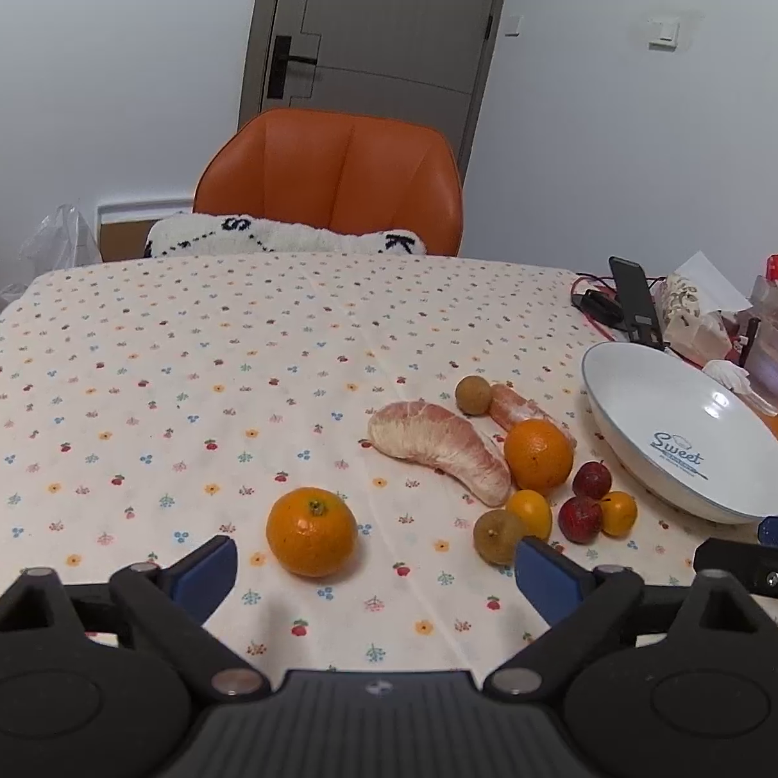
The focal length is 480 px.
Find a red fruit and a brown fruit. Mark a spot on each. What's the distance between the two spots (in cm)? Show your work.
Red fruit: pixel (580, 519), depth ≈ 23.6 cm
Brown fruit: pixel (498, 531), depth ≈ 21.5 cm
Difference in the image plane ≈ 5.2 cm
Depth difference = 23.6 - 21.5 = 2.1 cm
Straight-line distance = sqrt(difference in the image plane^2 + depth difference^2) = sqrt(5.2^2 + 2.1^2) = 5.6 cm
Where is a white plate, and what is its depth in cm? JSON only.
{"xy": [676, 430], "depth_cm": 34.3}
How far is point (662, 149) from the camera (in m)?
0.867
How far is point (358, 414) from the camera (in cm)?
30.0
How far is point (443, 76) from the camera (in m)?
1.408
